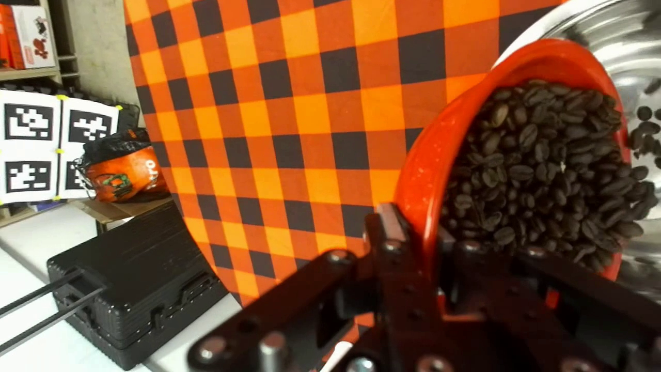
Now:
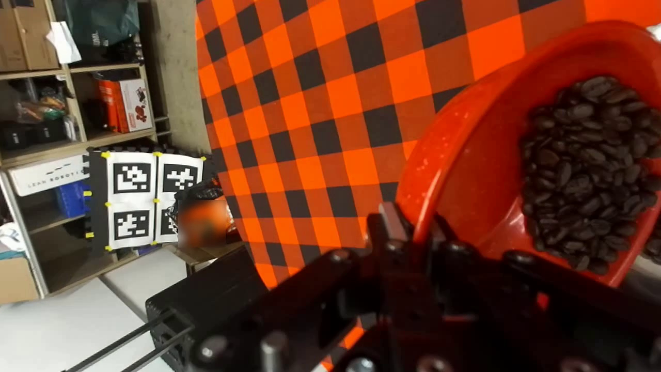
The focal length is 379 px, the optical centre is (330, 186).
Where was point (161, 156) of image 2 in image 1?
[66, 100]
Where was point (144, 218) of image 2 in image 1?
[45, 170]
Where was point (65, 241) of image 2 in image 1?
out of view
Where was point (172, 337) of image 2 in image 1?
[80, 298]
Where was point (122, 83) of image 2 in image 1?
[15, 9]
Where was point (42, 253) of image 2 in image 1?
out of view
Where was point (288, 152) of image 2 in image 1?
[228, 95]
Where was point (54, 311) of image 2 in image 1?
out of view
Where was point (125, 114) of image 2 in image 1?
[19, 46]
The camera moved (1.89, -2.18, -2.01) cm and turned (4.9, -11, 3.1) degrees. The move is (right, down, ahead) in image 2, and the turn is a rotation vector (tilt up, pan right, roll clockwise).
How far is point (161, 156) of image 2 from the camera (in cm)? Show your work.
In image 1: (66, 100)
Lens distortion: small
Corrected for the turn = (66, 100) rotated by (-4.9, 11, -3.1) degrees = (162, 151)
Shift in y = 151 - 156 = -5 px, too small to triangulate
Depth by eye ≈ 185.6 cm
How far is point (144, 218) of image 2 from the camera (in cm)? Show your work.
In image 1: (45, 170)
Lens distortion: small
Corrected for the turn = (45, 170) rotated by (-4.9, 11, -3.1) degrees = (146, 214)
Shift in y = 214 - 218 = -4 px, too small to triangulate
Depth by eye ≈ 189.3 cm
